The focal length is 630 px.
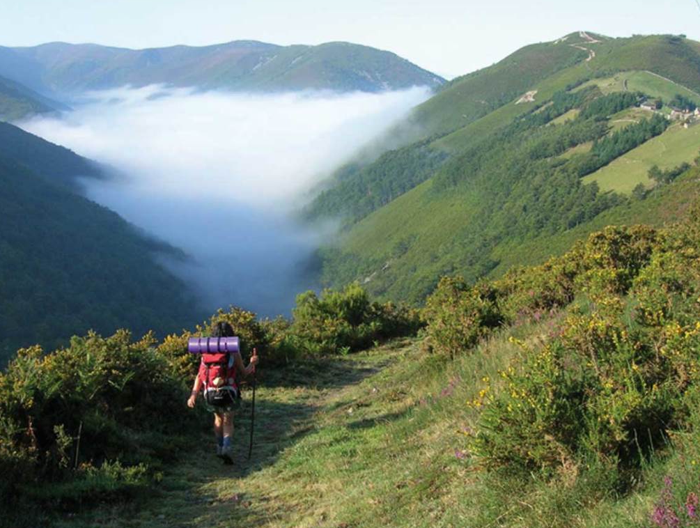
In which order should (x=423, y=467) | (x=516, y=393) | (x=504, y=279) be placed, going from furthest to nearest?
(x=504, y=279), (x=423, y=467), (x=516, y=393)

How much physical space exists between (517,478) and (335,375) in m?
9.36

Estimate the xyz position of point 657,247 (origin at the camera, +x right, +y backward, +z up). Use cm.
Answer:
(627, -1265, 33)

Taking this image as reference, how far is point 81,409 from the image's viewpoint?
778cm

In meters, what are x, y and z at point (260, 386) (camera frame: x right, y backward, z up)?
(-1.76, -12.50, -2.42)

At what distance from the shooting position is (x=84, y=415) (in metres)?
7.63

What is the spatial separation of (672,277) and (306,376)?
26.4 feet

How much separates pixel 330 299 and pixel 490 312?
26.6 feet

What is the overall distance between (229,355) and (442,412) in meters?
2.82

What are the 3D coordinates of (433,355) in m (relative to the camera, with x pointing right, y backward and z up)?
(1.42, -10.71, -1.56)

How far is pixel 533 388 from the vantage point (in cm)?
485

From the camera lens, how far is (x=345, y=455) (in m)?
7.38

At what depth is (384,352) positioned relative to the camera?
16489 mm

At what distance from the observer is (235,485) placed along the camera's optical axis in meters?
7.19

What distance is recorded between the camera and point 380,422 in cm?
846

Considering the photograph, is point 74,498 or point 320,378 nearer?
point 74,498

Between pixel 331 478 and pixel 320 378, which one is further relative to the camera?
pixel 320 378

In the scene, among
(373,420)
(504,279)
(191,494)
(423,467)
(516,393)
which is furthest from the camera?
(504,279)

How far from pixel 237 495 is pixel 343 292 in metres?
12.9

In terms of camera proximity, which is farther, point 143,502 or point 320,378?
point 320,378

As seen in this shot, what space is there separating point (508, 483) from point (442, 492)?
753mm

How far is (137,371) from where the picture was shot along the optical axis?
29.9 feet

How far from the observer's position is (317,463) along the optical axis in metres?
7.29
